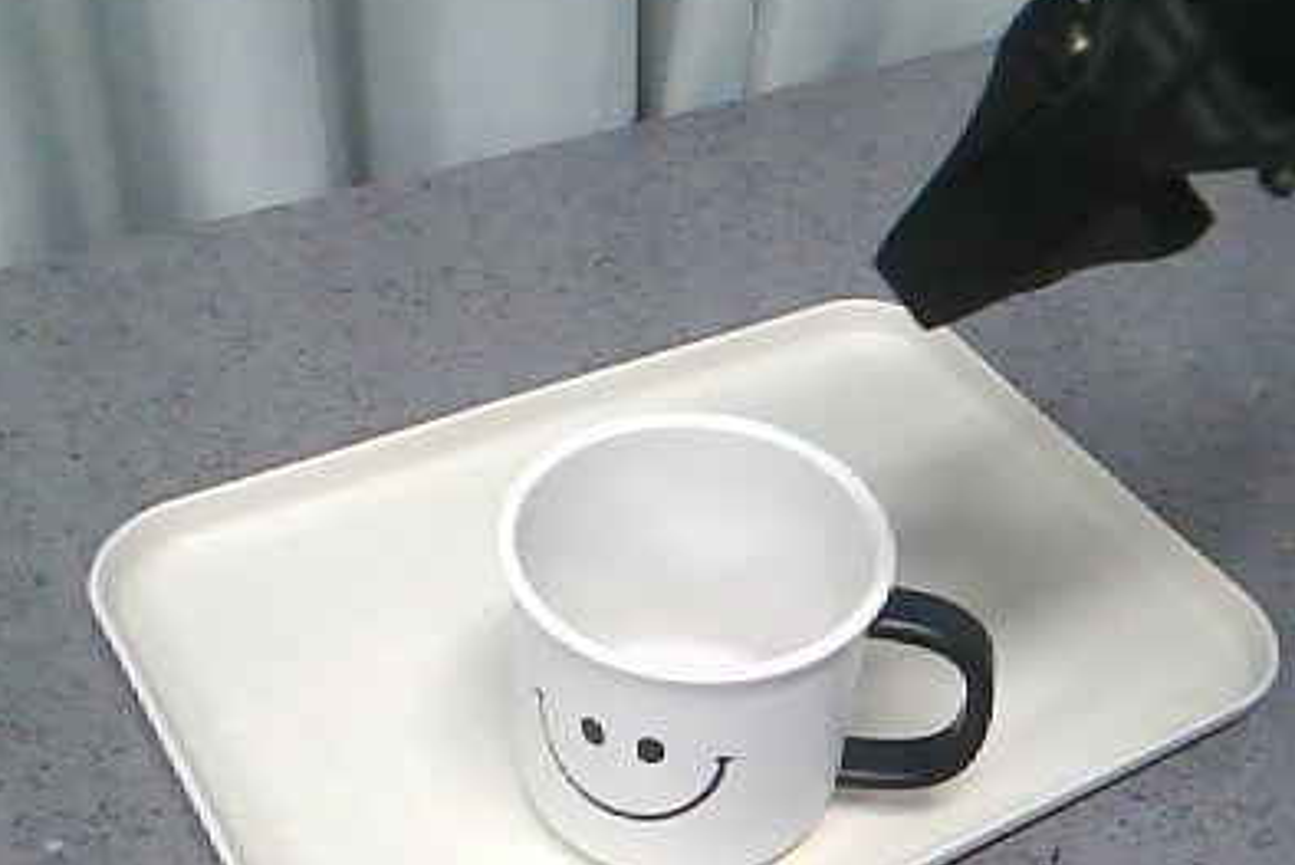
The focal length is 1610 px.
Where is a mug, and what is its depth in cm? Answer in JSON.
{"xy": [695, 557], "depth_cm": 44.0}
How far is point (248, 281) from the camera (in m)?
0.584
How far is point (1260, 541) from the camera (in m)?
0.540
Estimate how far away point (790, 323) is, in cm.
57.8
